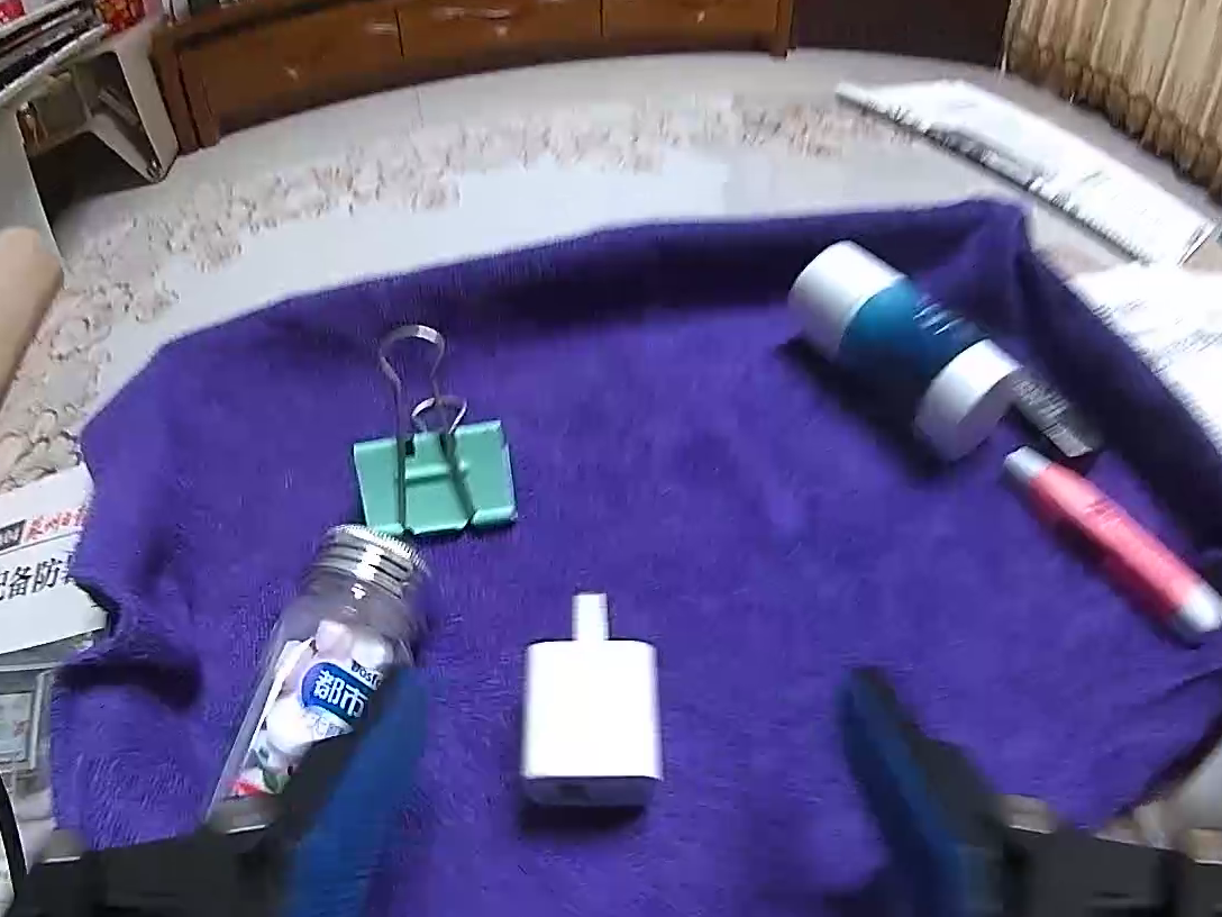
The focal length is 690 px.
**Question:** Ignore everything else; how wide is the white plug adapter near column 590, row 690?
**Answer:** approximately 2.5 centimetres

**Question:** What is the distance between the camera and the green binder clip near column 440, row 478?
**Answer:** approximately 18.0 centimetres

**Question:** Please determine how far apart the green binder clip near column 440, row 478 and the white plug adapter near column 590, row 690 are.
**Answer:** approximately 7.8 centimetres

